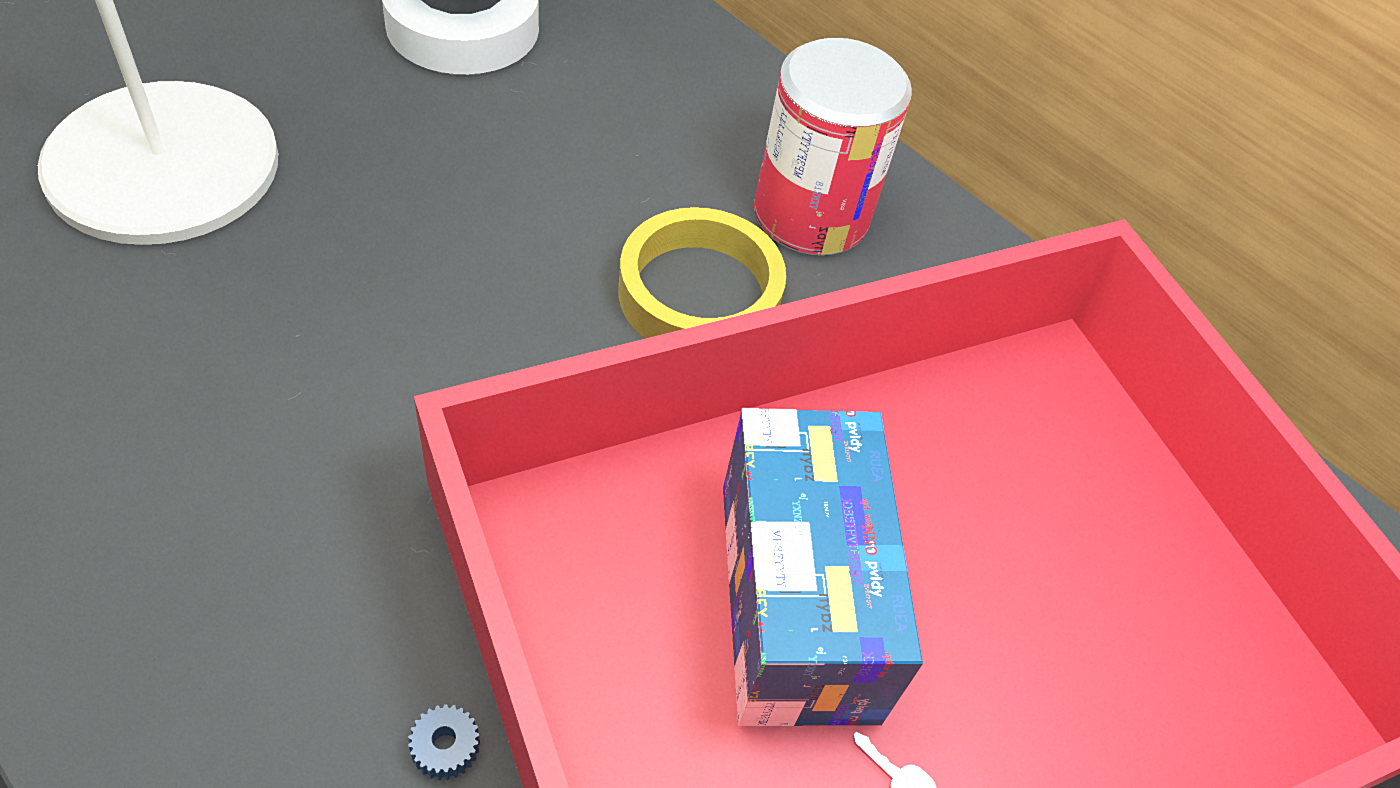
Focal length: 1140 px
Distance from camera to the box seen at (x=816, y=571): does it exceed 300 mm? yes
Give me the range from the camera to the surface at (x=458, y=471). ~494 mm
Which has the lower depth value, the can seen at (x=830, y=144) or the gear seen at (x=450, y=756)? the gear
What's the camera depth reading for the surface at (x=538, y=374)? ~529 mm
What's the camera depth reading for the surface at (x=665, y=311)? ~627 mm
distance from camera to the surface at (x=1078, y=372)? ~662 mm
